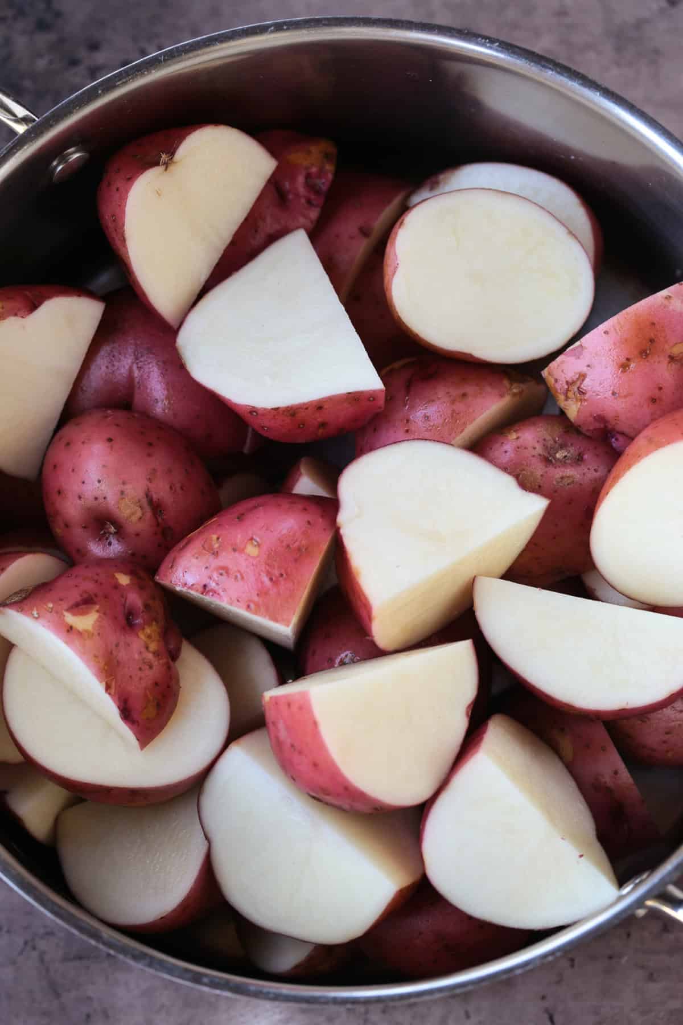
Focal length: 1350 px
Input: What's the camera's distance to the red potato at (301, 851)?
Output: It's roughly 37.7 cm from the lens.
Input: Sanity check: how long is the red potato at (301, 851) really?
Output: close to 6.3 cm
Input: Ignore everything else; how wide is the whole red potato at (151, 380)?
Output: About 5.8 cm, judging by the image.
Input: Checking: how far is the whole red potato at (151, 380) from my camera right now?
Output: Estimated at 41.5 cm.
